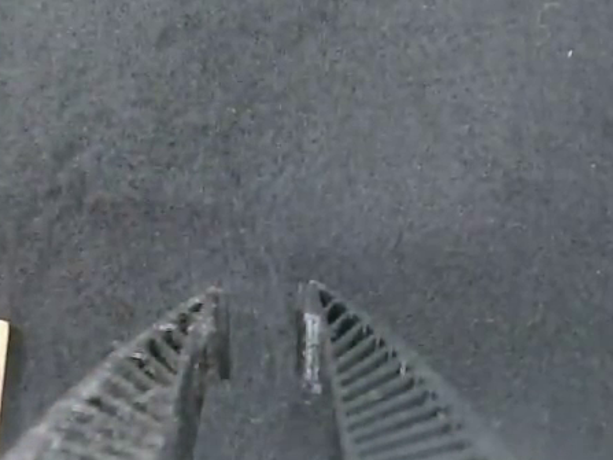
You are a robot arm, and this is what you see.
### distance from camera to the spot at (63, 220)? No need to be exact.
roughly 154 millimeters

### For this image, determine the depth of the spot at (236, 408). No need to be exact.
roughly 153 millimeters

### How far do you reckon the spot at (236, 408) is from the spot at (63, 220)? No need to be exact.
roughly 64 millimeters

